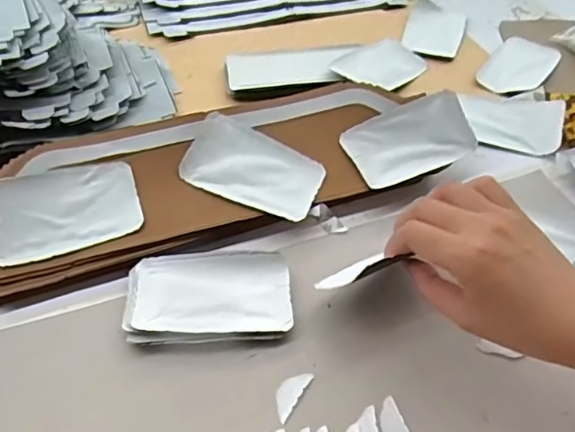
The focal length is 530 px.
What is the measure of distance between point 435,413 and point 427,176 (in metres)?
0.228

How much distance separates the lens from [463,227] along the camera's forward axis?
13.17 inches

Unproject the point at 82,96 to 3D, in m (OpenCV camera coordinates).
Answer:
(-0.211, -0.123, 0.532)

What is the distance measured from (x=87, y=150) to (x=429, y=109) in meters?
0.314

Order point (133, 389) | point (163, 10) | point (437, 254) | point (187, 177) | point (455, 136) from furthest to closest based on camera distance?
point (163, 10)
point (455, 136)
point (187, 177)
point (133, 389)
point (437, 254)

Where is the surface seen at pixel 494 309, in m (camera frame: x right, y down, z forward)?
(0.124, 0.056, 0.327)

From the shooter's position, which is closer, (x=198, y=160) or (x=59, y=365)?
(x=59, y=365)

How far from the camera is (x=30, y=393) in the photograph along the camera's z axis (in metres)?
0.355

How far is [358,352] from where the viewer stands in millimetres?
400

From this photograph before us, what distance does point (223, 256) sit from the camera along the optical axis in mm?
430

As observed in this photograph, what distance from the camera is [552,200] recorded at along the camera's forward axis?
0.510 meters

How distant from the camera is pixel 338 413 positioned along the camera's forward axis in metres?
0.369

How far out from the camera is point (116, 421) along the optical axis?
0.355 m

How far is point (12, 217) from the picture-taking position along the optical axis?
40.9 cm

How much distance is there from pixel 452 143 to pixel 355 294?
18.4cm

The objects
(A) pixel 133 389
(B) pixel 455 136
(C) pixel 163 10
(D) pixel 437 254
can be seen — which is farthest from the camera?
(C) pixel 163 10

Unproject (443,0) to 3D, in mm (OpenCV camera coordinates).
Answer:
(210, -292, 733)

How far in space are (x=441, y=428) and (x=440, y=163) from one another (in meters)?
0.241

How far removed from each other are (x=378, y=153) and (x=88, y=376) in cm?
30.9

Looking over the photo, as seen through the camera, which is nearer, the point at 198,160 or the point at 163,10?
the point at 198,160

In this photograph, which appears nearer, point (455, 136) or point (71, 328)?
point (71, 328)

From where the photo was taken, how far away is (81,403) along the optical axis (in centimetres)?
35.8

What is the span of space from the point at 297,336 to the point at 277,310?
0.025 m
